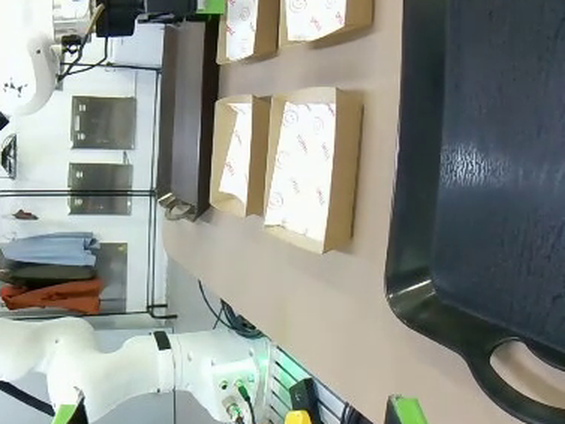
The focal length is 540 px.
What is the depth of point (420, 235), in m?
0.36
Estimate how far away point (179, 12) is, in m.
0.64
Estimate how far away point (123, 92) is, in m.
4.00
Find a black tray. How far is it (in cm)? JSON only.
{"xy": [547, 225], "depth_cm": 26.6}
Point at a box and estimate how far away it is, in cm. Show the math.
Position in the image: (310, 167)
Edges: (306, 248), (318, 87)
Apparent size = √((318 - 306)² + (248 - 87)²) = 161 px
Actual size ≈ 14.9 cm
Depth = focal length × actual size / apparent size = 540 × 14.9 / 161 = 50.0 cm
